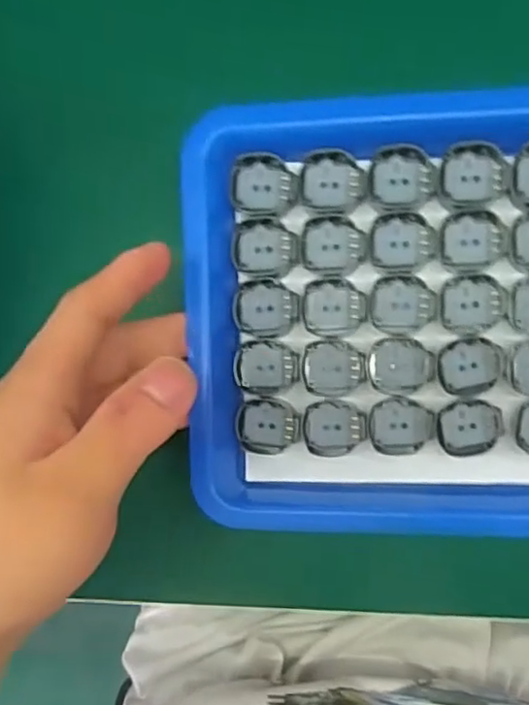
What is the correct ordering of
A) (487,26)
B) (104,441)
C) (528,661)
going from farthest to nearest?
1. (487,26)
2. (528,661)
3. (104,441)

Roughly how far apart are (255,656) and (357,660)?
0.202ft

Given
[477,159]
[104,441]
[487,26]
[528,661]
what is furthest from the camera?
[487,26]

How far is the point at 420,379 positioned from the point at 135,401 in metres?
0.129

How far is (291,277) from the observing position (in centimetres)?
29.6

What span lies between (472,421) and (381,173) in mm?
111

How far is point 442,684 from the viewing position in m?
0.325

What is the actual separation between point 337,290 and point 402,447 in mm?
74

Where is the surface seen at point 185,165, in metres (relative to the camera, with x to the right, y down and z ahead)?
(-0.031, -0.075, 0.286)

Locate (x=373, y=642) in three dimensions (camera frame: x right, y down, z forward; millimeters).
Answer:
(65, 175, 365)

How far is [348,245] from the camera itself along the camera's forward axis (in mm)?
284

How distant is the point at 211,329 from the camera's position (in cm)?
28.7

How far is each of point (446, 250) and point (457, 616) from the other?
0.226m

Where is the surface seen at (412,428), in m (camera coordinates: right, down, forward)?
(0.064, 0.033, 0.274)

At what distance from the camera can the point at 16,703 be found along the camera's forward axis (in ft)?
1.440

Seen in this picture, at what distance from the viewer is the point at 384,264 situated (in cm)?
27.8

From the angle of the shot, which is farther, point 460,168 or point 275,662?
point 275,662

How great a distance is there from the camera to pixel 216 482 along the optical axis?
28.1cm

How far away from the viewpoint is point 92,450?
20.2 centimetres

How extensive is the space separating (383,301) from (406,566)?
18.4 cm

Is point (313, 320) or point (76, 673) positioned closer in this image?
point (313, 320)

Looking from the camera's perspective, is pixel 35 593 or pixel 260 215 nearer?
pixel 35 593

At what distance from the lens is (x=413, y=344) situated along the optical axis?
0.277 metres
